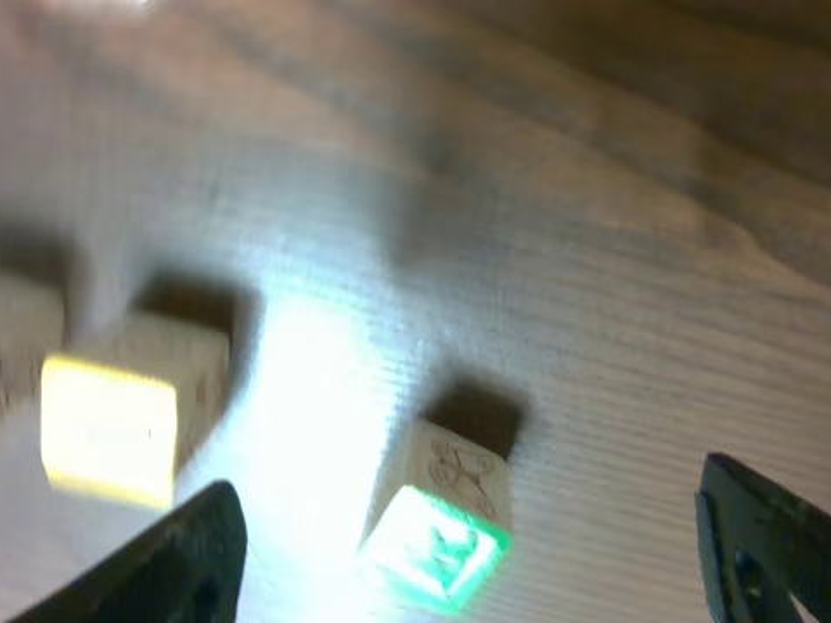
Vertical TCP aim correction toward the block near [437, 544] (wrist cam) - Down
